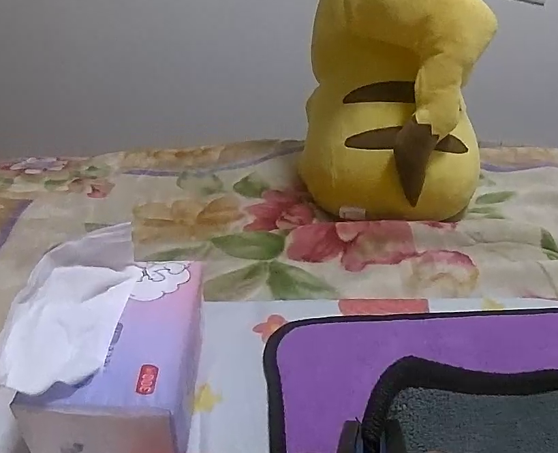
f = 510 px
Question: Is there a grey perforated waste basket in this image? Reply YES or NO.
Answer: NO.

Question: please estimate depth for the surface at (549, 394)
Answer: 6.8 inches.

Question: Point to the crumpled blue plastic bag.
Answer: Not visible.

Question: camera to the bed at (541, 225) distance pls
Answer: 24.5 inches.

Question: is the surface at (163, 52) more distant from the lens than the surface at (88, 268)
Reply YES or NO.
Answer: YES.

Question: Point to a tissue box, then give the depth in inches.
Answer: (112, 368), 9.6 inches

